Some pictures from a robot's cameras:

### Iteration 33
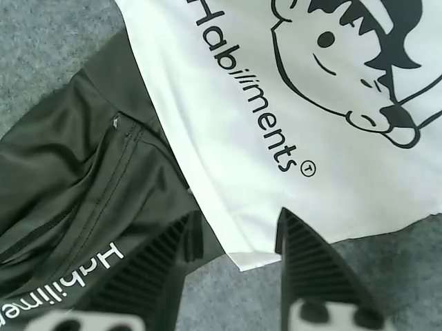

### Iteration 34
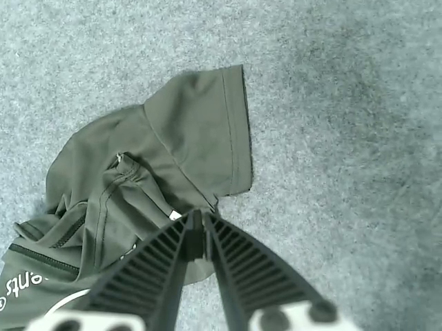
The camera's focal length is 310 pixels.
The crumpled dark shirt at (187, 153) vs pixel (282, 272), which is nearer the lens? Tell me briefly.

Going with pixel (282, 272).

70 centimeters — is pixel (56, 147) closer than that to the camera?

Yes

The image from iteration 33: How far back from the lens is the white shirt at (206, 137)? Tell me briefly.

About 22.3 centimeters.

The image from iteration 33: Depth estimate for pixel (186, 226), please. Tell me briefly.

Somewhere near 12.0 centimeters.

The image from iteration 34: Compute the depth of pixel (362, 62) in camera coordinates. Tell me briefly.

Close to 26.2 centimeters.

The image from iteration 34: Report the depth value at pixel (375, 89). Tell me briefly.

About 26.0 centimeters.

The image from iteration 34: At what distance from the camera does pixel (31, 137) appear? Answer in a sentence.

It's about 33.0 centimeters away.

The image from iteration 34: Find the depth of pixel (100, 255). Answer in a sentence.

It's 27.8 centimeters away.

